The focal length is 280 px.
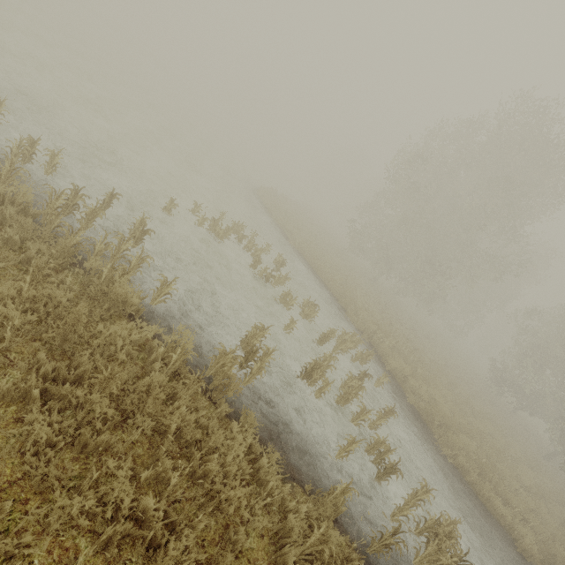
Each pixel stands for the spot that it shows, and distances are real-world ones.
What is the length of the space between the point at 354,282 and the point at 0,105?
19.4 meters

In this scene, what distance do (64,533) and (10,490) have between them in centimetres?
65

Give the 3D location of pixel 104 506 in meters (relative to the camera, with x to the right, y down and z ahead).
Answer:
(-1.86, 2.35, 2.96)

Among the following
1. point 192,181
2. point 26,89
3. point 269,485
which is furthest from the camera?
point 192,181

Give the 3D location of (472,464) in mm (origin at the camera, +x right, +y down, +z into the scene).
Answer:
(6813, 6529, 10117)

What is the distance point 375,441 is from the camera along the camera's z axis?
6.79m

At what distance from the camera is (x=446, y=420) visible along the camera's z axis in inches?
445

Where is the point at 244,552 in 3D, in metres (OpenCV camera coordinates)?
(-0.48, 3.36, 3.52)

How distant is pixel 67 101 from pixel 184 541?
51.0 feet

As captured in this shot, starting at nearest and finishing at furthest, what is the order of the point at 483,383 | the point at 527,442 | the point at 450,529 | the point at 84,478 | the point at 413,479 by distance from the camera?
1. the point at 84,478
2. the point at 450,529
3. the point at 413,479
4. the point at 527,442
5. the point at 483,383

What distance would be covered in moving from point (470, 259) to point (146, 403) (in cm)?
2605

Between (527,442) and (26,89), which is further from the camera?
(527,442)

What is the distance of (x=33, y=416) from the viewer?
113 inches

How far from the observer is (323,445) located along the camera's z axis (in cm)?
618

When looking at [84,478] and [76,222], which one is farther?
[76,222]

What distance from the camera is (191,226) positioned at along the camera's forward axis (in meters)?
10.6

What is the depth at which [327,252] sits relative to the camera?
2280cm

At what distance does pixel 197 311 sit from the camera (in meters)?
6.71

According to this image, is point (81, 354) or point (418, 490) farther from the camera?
point (418, 490)

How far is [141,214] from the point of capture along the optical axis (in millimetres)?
8609

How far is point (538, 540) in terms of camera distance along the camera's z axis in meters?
9.27

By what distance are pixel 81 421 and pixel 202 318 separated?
3.47m
